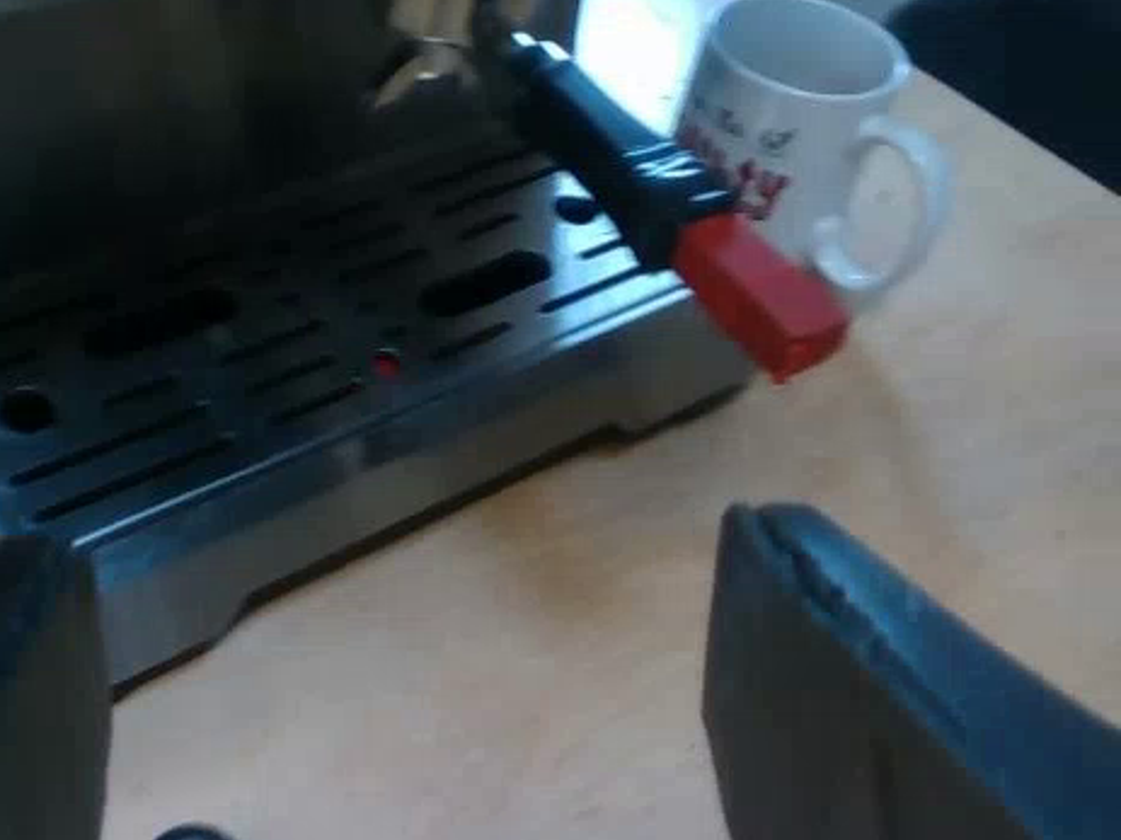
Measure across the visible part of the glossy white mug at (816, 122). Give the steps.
True size ~ 12.9 cm
Endpoints: (719, 11), (927, 250)
Size in pixels = sqrt((927 - 719)**2 + (250 - 11)**2) = 317 px
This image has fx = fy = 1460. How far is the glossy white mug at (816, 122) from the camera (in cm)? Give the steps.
Depth = focal length * true size / size in pixels = 1460 * 12.9 / 317 = 59.4 cm
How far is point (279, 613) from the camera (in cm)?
47.1
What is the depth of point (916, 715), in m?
0.08
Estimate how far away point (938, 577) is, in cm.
51.4
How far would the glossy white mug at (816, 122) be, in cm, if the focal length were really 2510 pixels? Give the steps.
Depth = focal length * true size / size in pixels = 2510 * 12.9 / 317 = 102.1 cm
